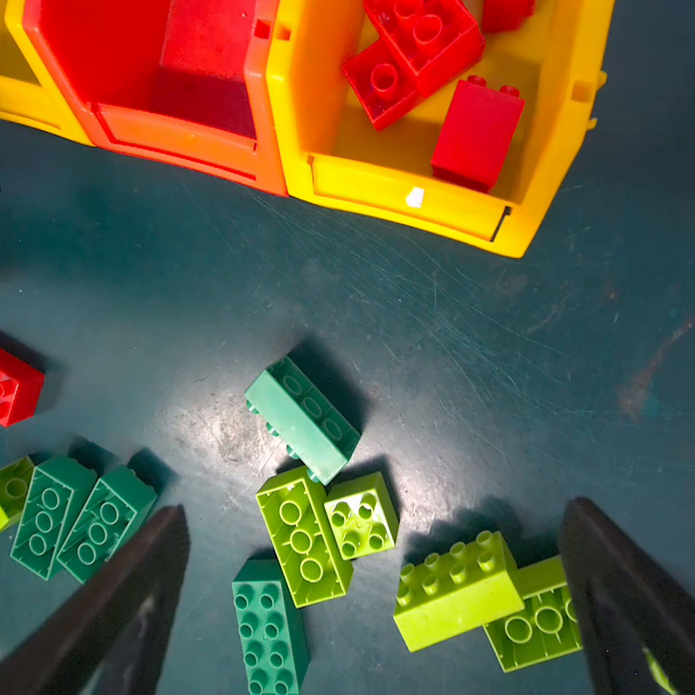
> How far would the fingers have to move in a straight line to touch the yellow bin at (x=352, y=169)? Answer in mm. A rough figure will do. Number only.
148
